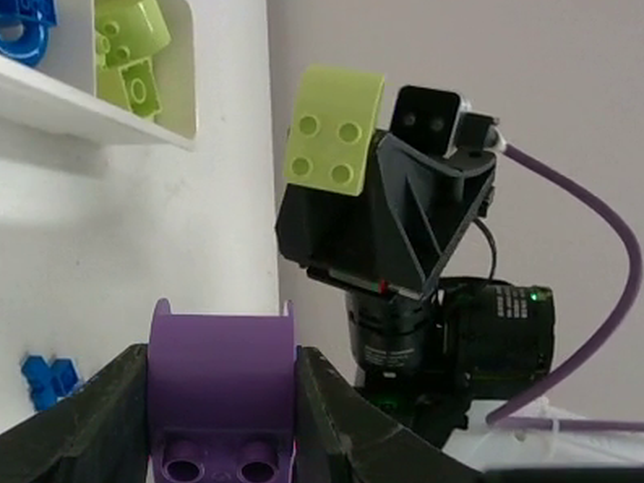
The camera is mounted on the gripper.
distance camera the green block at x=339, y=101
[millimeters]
252 mm.
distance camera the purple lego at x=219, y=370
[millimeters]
136 mm.
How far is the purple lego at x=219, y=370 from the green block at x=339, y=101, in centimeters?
15.3 cm.
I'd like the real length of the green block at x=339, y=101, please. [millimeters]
47 mm.
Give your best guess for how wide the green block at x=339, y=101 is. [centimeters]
3.3 cm.
